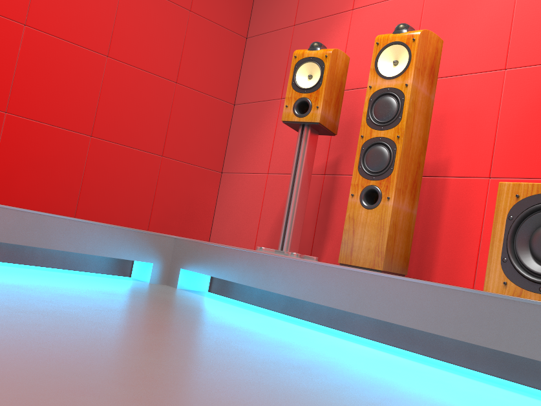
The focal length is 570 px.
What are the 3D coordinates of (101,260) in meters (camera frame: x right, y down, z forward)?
(-0.85, 0.29, 2.86)

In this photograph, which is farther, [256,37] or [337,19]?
[256,37]

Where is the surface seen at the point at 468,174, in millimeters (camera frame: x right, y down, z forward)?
(907, -132, 2649)

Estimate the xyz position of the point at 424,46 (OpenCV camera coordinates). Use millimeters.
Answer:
(635, -645, 2379)

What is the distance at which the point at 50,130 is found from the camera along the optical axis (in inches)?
128

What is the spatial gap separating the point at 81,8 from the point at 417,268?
240cm

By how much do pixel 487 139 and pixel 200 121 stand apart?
1.99m

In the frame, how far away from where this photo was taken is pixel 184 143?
385cm

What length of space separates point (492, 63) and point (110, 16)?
86.7 inches

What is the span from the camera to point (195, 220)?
3944 millimetres

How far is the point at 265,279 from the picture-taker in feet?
7.71

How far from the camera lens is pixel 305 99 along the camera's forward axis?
2.74 m

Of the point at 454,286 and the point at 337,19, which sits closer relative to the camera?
the point at 454,286

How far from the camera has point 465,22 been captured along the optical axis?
9.24 ft

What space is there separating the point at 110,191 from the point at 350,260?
1.79 metres

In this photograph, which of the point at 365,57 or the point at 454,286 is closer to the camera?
the point at 454,286

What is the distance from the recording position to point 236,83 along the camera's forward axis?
412 centimetres

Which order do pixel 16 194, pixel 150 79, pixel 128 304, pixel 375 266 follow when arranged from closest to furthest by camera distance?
pixel 128 304 < pixel 375 266 < pixel 16 194 < pixel 150 79

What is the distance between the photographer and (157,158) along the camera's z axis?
372cm

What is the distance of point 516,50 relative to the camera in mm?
2591

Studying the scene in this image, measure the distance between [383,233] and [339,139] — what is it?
1.13m

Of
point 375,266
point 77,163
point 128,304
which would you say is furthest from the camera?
point 77,163

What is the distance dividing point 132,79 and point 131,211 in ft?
2.71
